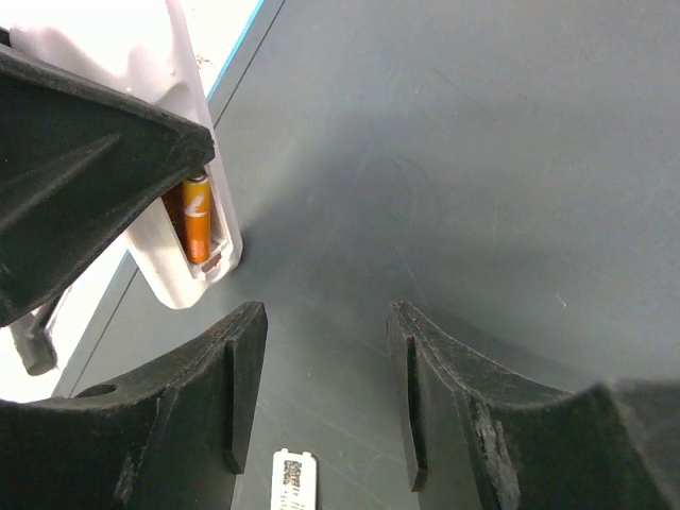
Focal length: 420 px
How far must I push the gripper forward so the fingertips line up with the orange battery at (197,186)? Answer in cm. Answer: 4.4 centimeters
pointing line of jaws within 4.1 centimeters of the orange battery at (197,186)
True or false? Answer: False
